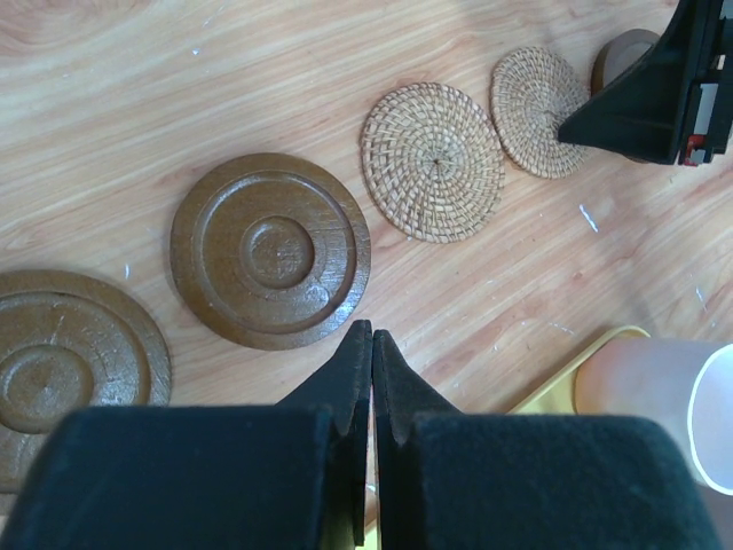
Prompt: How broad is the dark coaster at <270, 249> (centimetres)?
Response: The dark coaster at <270, 249> has a width of 10.7 cm.

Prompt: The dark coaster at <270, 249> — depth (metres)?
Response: Seen from the camera, the dark coaster at <270, 249> lies at a depth of 0.248 m.

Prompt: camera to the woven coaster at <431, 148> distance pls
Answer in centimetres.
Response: The estimated depth of the woven coaster at <431, 148> from the camera is 29.2 cm.

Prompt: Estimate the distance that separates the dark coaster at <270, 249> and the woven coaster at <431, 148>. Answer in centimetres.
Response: The dark coaster at <270, 249> and the woven coaster at <431, 148> are 12.5 cm apart.

